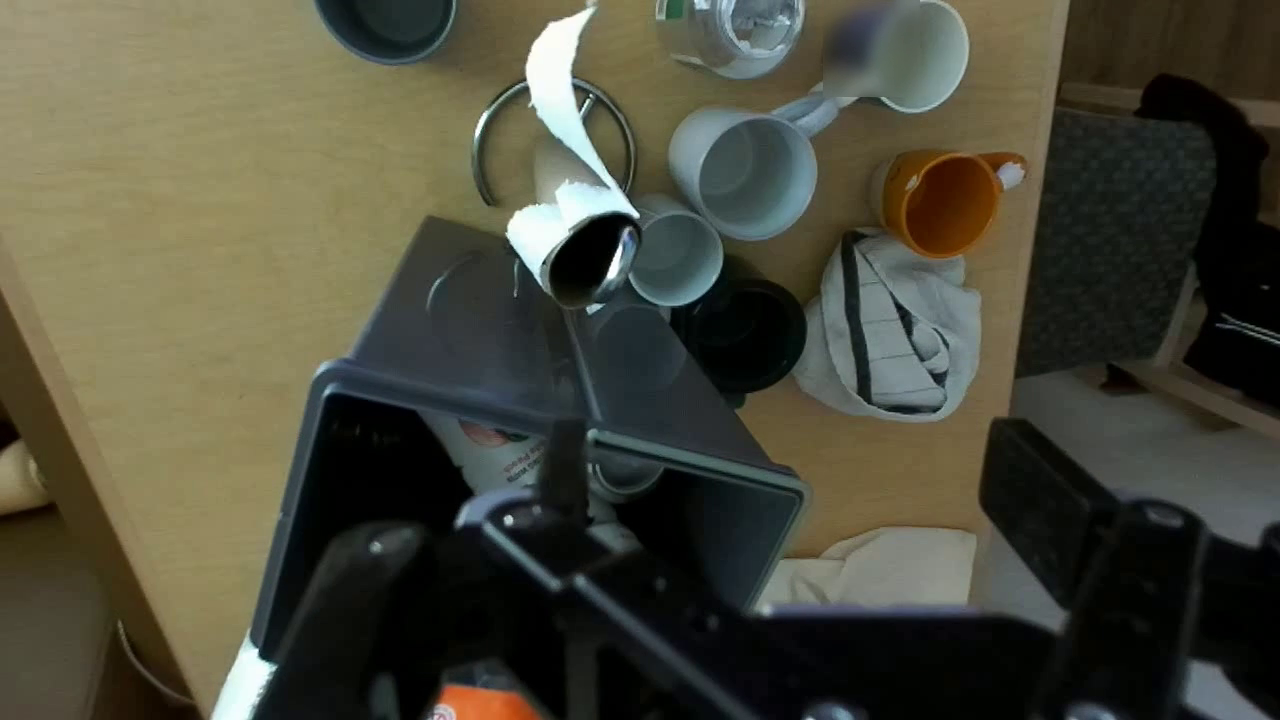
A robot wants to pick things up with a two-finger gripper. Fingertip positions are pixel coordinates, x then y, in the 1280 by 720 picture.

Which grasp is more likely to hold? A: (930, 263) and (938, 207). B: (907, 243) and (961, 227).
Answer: A

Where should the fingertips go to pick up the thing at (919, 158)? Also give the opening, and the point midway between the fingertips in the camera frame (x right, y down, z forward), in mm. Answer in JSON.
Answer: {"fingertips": [[898, 251], [922, 143]], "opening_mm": 90, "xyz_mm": [221, -136, 613]}

